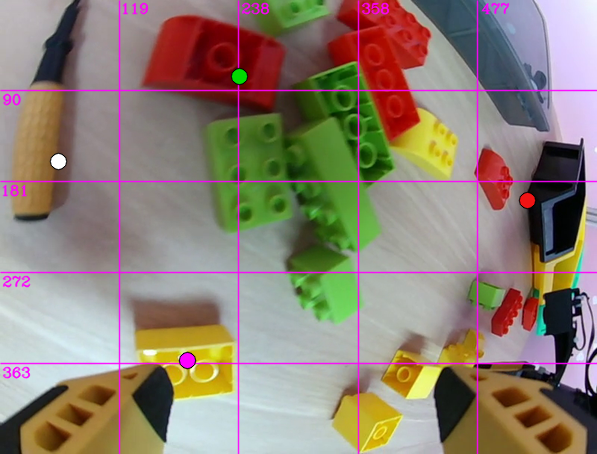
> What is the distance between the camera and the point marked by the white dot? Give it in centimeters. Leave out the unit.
10.1
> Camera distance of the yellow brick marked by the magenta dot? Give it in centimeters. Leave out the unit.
12.9
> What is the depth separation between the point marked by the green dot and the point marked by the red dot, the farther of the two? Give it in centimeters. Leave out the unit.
22.9
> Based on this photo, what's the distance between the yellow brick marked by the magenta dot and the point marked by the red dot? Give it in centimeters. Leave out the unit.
44.4
